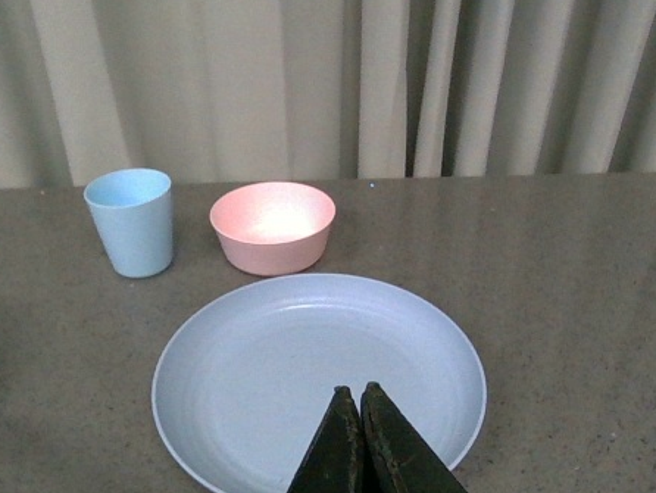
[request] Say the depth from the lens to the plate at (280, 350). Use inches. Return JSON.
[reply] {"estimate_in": 17.6}
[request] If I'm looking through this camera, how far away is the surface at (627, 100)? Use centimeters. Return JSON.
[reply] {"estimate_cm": 69.5}
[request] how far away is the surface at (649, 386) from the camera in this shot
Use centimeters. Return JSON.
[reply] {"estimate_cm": 43.2}
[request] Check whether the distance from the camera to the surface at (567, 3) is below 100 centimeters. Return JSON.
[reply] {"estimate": true}
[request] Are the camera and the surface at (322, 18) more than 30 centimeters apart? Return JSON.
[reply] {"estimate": true}
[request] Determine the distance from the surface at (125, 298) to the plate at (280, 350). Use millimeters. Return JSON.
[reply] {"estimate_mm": 165}
